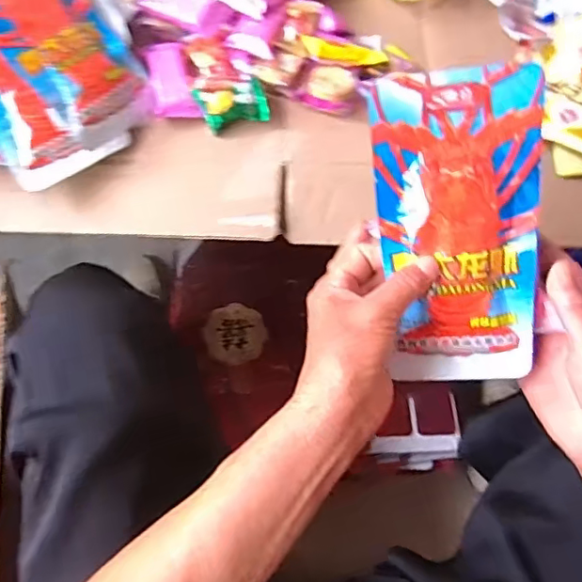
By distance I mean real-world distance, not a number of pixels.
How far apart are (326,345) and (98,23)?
37.0 cm

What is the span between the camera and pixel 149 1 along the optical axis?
0.512 metres

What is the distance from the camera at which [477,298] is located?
14.20 inches

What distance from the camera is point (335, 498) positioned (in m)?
0.808

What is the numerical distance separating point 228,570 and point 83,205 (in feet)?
1.063

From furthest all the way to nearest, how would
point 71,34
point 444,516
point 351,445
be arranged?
point 444,516
point 71,34
point 351,445

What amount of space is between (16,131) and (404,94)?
318 millimetres

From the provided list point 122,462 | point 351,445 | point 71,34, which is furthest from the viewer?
point 71,34

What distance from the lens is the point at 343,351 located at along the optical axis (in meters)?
0.314

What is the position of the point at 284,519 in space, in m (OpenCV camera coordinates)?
(-0.004, 0.122, 0.304)

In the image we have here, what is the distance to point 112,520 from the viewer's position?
0.395m

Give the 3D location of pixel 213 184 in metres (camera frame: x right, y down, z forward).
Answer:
(-0.069, -0.096, 0.494)

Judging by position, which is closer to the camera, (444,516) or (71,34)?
(71,34)

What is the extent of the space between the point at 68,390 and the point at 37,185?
0.570 ft

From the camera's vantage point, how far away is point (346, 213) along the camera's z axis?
1.650 feet

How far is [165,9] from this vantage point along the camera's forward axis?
506 mm

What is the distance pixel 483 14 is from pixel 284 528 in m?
0.544

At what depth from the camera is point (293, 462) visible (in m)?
0.303

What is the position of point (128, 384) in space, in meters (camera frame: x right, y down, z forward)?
(-0.122, 0.069, 0.418)

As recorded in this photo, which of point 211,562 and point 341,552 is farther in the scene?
point 341,552

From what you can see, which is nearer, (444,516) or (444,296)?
(444,296)

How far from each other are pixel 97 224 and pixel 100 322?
10.3cm

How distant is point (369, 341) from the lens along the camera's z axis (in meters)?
0.317
